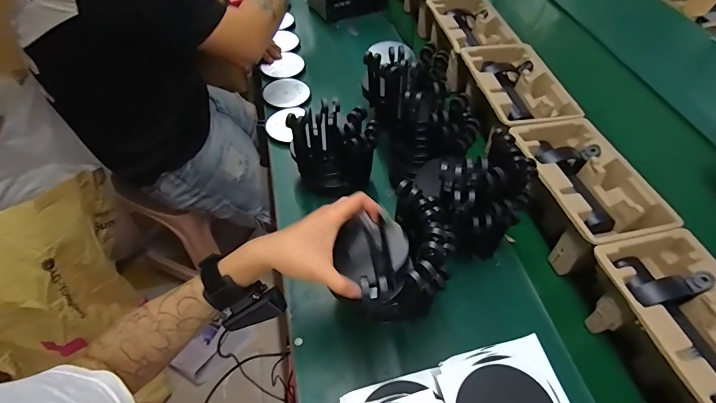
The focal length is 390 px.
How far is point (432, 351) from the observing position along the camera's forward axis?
1.558 feet

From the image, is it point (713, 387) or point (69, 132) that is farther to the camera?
point (69, 132)

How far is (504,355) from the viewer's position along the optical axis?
0.393 meters

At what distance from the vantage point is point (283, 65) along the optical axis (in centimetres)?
87.1

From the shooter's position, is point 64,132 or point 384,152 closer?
point 384,152

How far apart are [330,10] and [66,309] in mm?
944

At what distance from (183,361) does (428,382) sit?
0.988m

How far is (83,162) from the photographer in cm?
96.7

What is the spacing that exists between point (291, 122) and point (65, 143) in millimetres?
735

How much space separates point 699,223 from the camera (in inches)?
30.37

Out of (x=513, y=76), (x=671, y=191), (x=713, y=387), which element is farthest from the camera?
(x=671, y=191)

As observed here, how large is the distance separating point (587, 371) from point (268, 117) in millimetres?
670

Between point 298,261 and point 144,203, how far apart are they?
0.745 m

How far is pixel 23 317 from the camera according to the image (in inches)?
32.87

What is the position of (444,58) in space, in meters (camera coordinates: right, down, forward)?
(0.146, -0.241, 0.658)

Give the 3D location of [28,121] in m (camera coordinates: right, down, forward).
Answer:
(-0.763, -0.183, 0.912)

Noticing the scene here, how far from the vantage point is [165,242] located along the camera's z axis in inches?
56.98

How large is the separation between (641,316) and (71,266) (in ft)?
3.480

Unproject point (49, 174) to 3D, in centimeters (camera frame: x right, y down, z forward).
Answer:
(-71.5, -6.3, 91.1)

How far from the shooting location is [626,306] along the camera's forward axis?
449mm

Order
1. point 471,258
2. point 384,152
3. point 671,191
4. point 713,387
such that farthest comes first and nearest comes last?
point 671,191
point 384,152
point 471,258
point 713,387

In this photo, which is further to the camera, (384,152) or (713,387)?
(384,152)

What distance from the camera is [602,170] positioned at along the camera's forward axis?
56.9 centimetres
